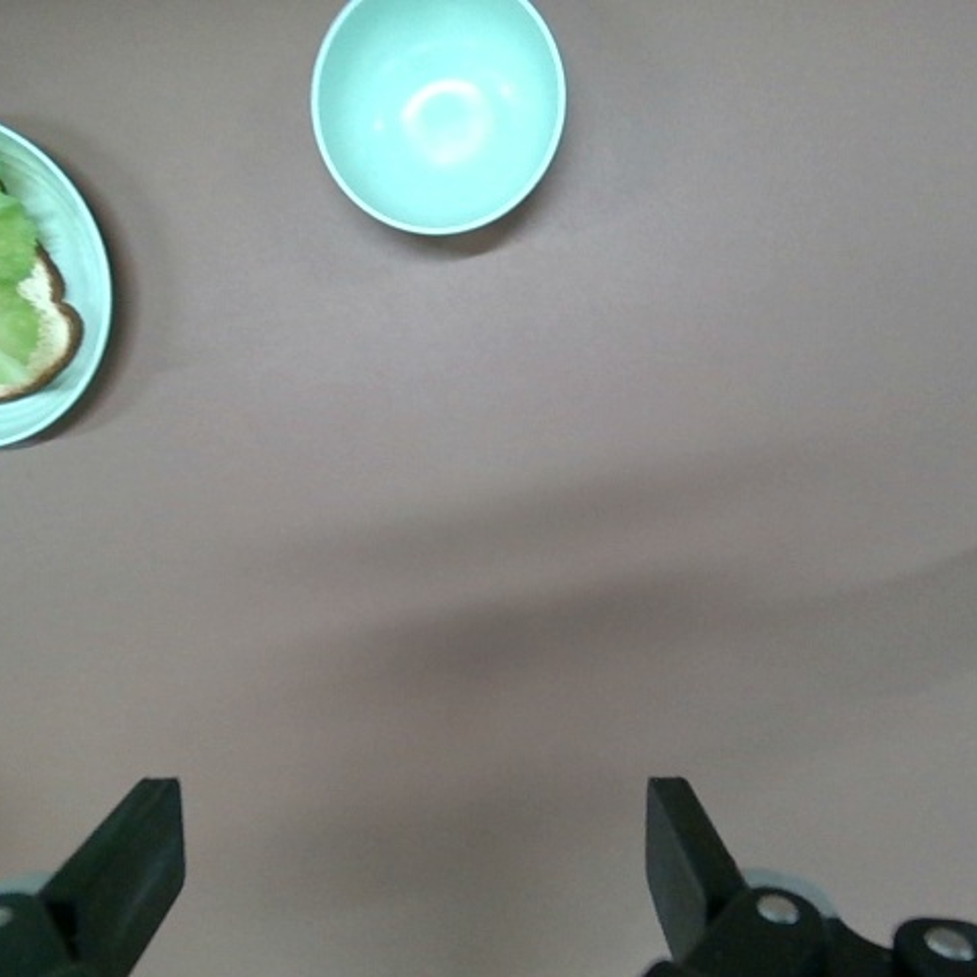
Prompt: Need the vertical delta between the gripper's pointing axis and the green bowl at (434, 92) in end-effector coordinates.
Response: Shift 267 mm up to line up.

Prompt: How much farther forward along the gripper's pointing direction is the green bowl at (434, 92) than the fingertips?
Response: Around 308 mm forward.

